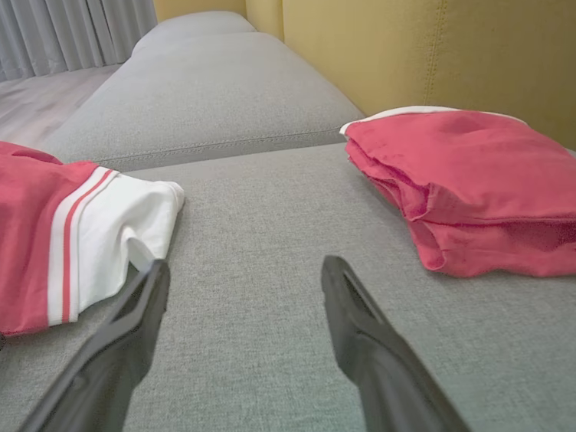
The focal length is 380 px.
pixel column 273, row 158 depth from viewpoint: 39.7 cm
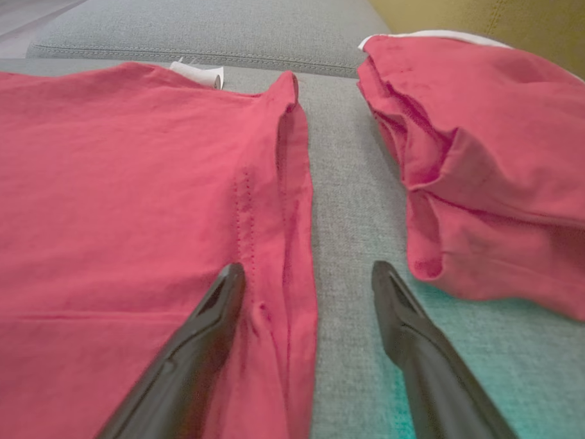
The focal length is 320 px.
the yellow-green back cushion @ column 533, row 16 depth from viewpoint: 33.9 cm
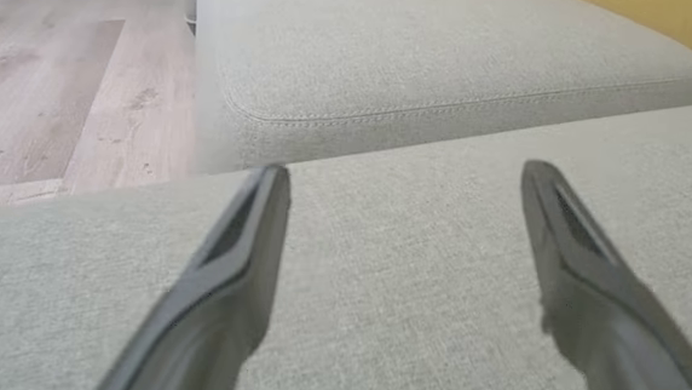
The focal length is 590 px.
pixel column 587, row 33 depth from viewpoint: 61.3 cm
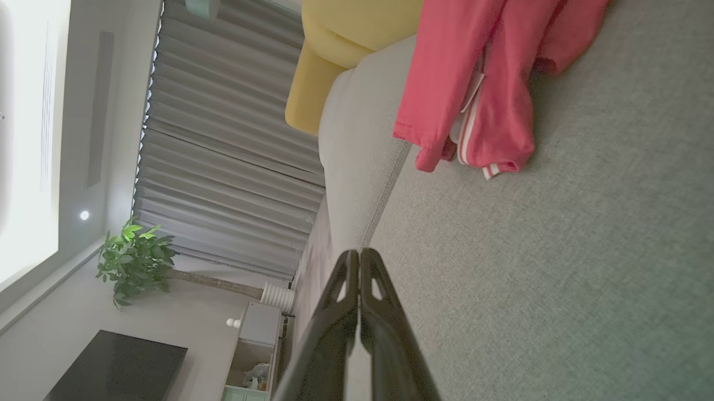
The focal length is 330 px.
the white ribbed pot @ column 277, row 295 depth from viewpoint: 338.2 cm
